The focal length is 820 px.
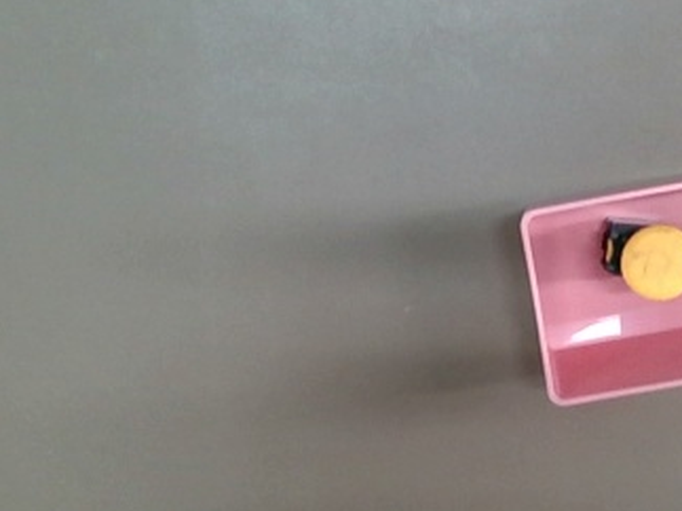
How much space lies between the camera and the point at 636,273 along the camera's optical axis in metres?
0.400

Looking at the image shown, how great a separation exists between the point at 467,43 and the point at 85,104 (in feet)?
0.737

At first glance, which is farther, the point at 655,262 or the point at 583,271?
the point at 583,271

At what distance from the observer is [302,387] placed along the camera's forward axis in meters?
0.516

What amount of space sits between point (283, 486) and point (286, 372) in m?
0.077

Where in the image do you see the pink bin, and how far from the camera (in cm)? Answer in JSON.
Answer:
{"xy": [668, 376], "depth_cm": 42.8}

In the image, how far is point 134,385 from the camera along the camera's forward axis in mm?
527

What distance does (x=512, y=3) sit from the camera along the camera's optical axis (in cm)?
46.3

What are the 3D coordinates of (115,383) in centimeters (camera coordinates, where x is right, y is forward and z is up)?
(-13.9, 52.8, -8.0)

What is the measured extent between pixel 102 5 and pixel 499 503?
0.385 m

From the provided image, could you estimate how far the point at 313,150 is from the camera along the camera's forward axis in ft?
1.607

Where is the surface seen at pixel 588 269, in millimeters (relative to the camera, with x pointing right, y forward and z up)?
(150, 482, -8)

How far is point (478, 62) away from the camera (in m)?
0.470

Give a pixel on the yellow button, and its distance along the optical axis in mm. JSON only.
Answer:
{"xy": [664, 265], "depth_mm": 397}

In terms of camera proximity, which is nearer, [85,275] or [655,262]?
[655,262]

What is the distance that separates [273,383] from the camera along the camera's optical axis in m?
0.518

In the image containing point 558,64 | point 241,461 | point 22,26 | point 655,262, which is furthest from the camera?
point 241,461

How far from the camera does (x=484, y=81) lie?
0.472 meters

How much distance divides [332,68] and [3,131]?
0.647ft
